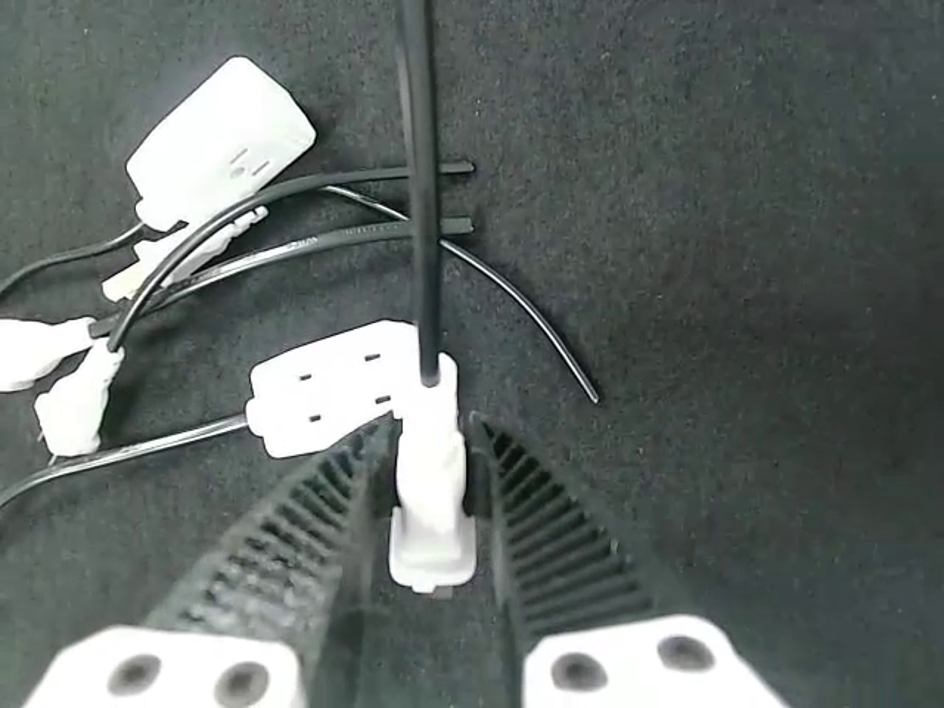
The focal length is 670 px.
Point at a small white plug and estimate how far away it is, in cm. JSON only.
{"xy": [70, 412], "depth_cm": 20.7}
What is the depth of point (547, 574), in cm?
9.1
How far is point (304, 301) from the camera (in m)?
0.21
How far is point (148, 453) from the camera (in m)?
0.21
